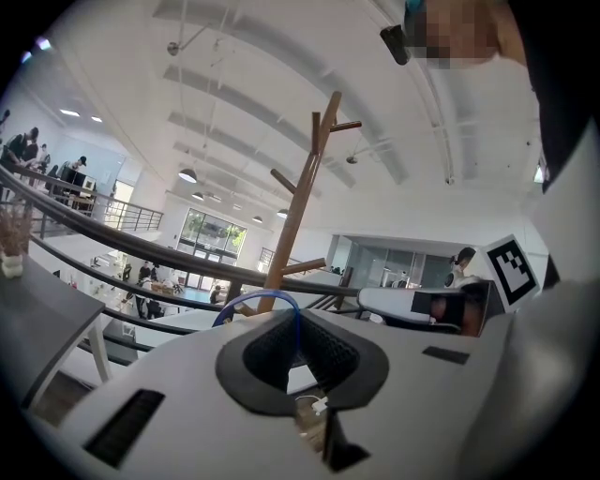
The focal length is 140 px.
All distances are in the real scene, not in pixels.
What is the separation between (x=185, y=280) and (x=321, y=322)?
7.36 meters

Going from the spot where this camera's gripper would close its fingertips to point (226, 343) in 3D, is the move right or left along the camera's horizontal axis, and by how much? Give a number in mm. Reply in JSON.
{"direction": "left", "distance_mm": 43}

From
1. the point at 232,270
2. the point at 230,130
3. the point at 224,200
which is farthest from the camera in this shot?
the point at 224,200

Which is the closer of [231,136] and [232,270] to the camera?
[232,270]

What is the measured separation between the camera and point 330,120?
316 mm

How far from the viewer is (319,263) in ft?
0.83

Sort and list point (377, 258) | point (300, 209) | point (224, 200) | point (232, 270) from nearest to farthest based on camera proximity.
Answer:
point (300, 209), point (232, 270), point (377, 258), point (224, 200)

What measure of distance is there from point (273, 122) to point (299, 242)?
417.8 centimetres

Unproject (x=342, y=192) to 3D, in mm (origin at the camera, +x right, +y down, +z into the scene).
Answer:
(1511, -1573, 4485)

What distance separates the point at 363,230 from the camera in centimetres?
364.7

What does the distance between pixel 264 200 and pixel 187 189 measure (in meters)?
3.45

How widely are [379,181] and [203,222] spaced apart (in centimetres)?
681.2

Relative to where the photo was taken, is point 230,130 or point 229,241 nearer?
point 230,130

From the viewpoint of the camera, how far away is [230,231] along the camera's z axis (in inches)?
243.04

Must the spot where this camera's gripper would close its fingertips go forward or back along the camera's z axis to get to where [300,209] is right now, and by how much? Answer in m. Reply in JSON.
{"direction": "forward", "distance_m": 0.178}

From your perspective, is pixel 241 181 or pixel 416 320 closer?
pixel 416 320

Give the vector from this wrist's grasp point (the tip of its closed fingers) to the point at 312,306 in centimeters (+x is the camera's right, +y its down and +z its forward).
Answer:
(31.9, 139.1, 276.8)

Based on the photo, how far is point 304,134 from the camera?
112.52 inches

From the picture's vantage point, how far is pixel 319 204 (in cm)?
524.6

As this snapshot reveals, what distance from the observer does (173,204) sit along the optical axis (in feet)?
16.03

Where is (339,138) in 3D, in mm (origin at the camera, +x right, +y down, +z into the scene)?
(902, -2165, 2573)

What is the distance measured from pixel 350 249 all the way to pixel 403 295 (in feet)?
17.39

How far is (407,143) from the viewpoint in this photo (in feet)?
6.48

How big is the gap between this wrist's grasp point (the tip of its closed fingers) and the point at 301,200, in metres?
0.22

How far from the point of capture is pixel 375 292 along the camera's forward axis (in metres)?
0.14

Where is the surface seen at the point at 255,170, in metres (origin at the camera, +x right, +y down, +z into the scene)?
(-1.452, -2.401, 4.493)

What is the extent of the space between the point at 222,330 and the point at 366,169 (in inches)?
157.42
